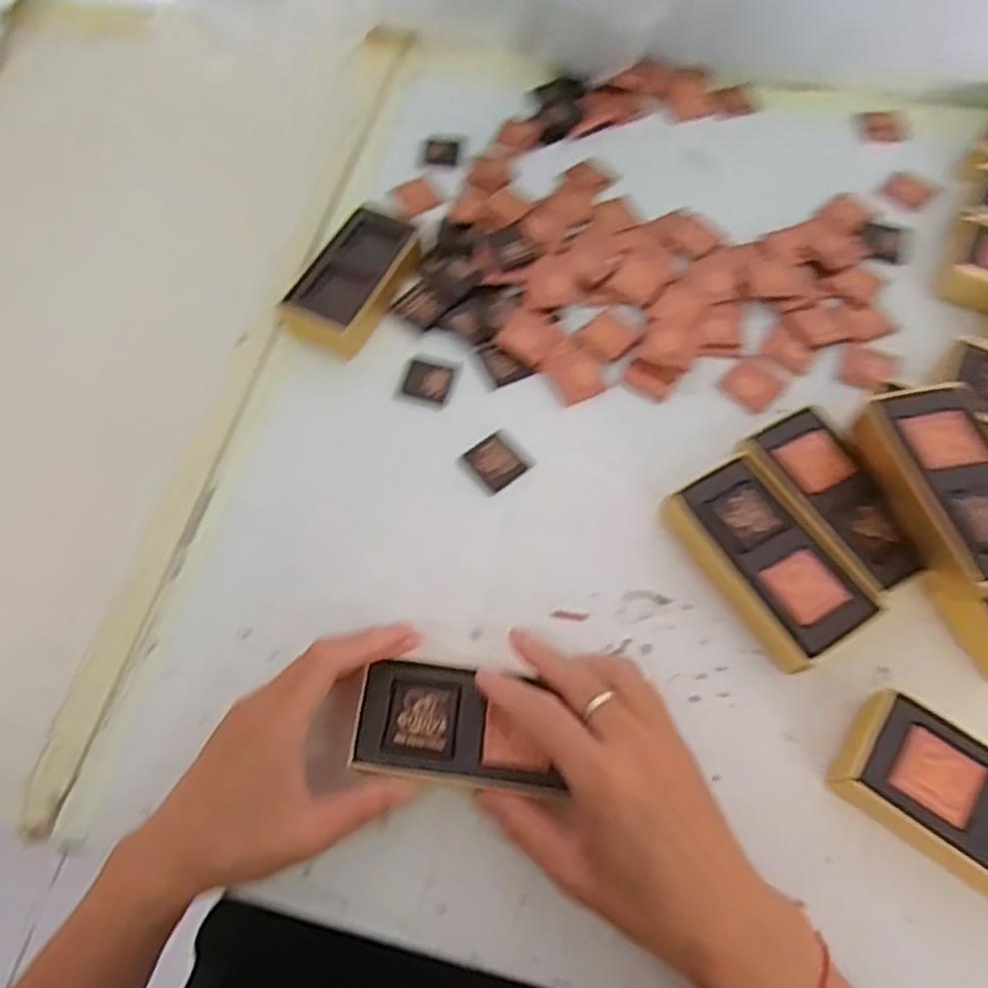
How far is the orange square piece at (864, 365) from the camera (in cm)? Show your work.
Edges: (837, 367), (900, 367)
Physical span ≈ 4.1 cm
Span in pixels = 900 - 837 = 63 px
Focal length ≈ 730 px
Distance from the camera = focal length * physical span / span in pixels = 730 * 4.1 / 63 = 47.5 cm
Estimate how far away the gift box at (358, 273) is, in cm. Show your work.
Edges: (398, 217), (308, 343)
Physical span ≈ 11.0 cm
Span in pixels = sqrt((398 - 308)^2 + (343 - 217)^2) = 155 px
Distance from the camera = focal length * physical span / span in pixels = 730 * 11.0 / 155 = 51.8 cm
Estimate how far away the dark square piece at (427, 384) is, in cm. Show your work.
Edges: (403, 375), (452, 387)
Physical span ≈ 3.4 cm
Span in pixels = sqrt((452 - 403)^2 + (387 - 375)^2) = 50 px
Distance from the camera = focal length * physical span / span in pixels = 730 * 3.4 / 50 = 49.6 cm
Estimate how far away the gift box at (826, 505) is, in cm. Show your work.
Edges: (774, 421), (904, 582)
Physical span ≈ 12.1 cm
Span in pixels = sqrt((904 - 774)^2 + (582 - 421)^2) = 207 px
Distance from the camera = focal length * physical span / span in pixels = 730 * 12.1 / 207 = 42.7 cm
